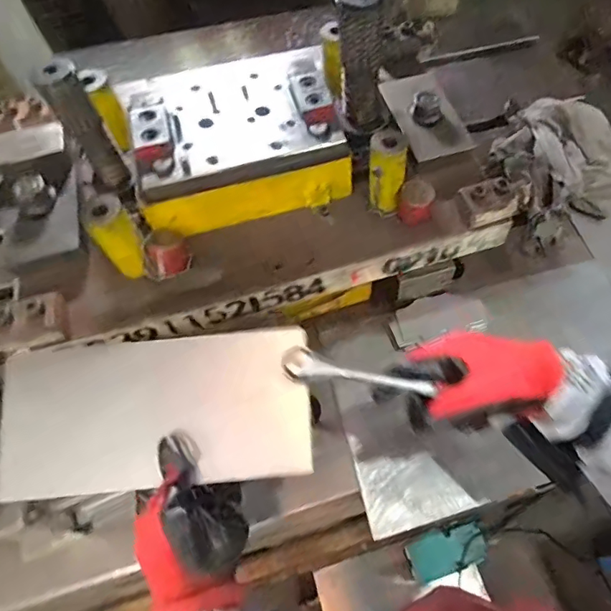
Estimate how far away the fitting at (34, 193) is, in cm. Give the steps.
Endpoints: (34, 173), (34, 219)
Actual span ≈ 5.3 cm
Span in the image = 219 − 173 = 46 px
Focal length ≈ 490 px
Distance = focal length × actual span / span in the image = 490 × 5.3 / 46 = 56.5 cm
